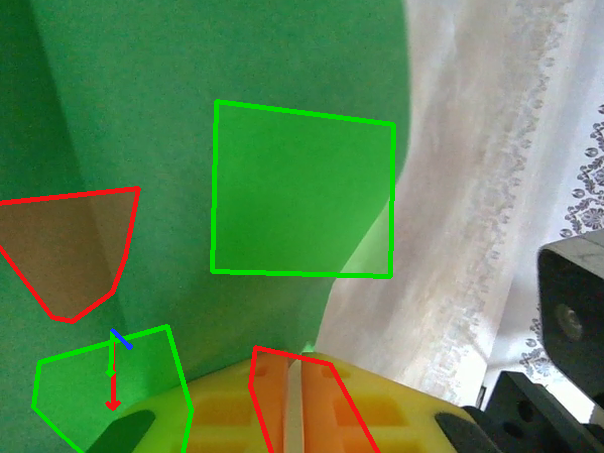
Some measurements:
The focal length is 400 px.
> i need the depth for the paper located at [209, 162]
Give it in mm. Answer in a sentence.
The estimated depth of the paper located at [209, 162] from the camera is 66mm.
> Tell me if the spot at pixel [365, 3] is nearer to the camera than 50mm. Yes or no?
no
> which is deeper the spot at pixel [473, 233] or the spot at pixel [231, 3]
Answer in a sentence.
Ranking the spot at pixel [473, 233] and the spot at pixel [231, 3] by depth, the farther comes out as the spot at pixel [473, 233].
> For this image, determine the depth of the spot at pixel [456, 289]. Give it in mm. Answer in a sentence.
Looking through the camera, the spot at pixel [456, 289] is about 259mm away.
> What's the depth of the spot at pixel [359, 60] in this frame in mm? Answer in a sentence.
The camera is separated from the spot at pixel [359, 60] by 96mm.
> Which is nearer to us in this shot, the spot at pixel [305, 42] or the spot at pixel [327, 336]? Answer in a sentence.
Comparing the spot at pixel [305, 42] and the spot at pixel [327, 336], the smaller distance from the camera belongs to the spot at pixel [305, 42].
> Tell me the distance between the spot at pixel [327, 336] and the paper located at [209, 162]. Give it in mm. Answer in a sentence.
From the spot at pixel [327, 336] to the paper located at [209, 162] it is 75mm.
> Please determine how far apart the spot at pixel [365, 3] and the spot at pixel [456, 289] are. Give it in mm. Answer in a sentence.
The real-world distance between the spot at pixel [365, 3] and the spot at pixel [456, 289] is approximately 210mm.
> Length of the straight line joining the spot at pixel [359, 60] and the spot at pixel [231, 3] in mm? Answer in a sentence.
distance from the spot at pixel [359, 60] to the spot at pixel [231, 3] is roughly 43mm
